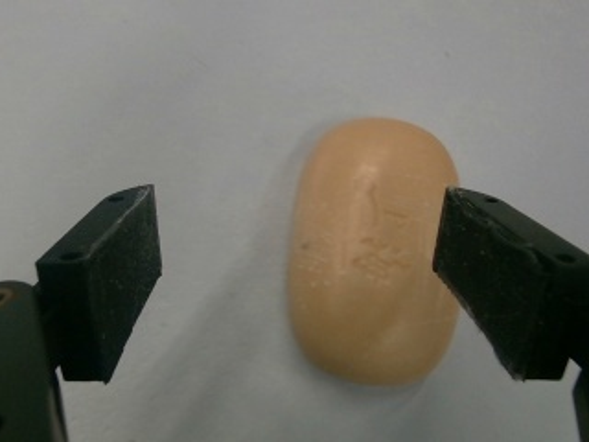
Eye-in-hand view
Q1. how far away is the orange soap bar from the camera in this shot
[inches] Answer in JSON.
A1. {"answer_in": 5.0}

